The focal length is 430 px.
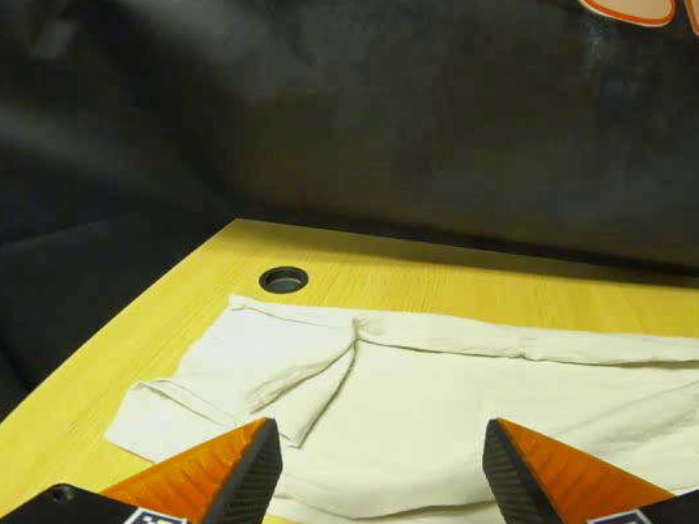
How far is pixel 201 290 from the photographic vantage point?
370 millimetres

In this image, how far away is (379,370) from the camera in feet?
0.892

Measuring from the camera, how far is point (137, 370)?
28.2 cm

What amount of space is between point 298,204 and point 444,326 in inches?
8.48

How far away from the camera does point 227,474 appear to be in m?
0.101

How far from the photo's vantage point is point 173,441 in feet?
0.739

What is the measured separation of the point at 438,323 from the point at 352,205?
6.70 inches

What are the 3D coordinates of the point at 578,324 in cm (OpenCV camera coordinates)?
(18.9, 6.1, 30.7)

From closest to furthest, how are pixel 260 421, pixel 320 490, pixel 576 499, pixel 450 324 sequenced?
pixel 576 499 → pixel 260 421 → pixel 320 490 → pixel 450 324

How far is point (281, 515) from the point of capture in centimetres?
18.4

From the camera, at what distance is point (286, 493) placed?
0.194 m

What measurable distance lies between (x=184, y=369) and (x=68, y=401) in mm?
103

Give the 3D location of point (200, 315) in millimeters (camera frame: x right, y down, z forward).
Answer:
(-128, 52, 339)

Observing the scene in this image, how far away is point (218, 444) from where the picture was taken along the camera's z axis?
11.9cm

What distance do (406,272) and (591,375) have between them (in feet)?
0.644

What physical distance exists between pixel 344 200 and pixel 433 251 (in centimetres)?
10.6

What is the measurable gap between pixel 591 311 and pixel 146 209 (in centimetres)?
47.1

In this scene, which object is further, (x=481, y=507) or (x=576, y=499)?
(x=481, y=507)

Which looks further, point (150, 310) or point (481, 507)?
point (150, 310)

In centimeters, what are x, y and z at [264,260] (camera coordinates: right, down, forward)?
(-8.5, -0.1, 40.9)

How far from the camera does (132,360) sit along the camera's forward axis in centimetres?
29.1

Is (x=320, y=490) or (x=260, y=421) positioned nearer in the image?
(x=260, y=421)

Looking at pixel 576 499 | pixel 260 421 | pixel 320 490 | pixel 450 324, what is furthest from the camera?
pixel 450 324
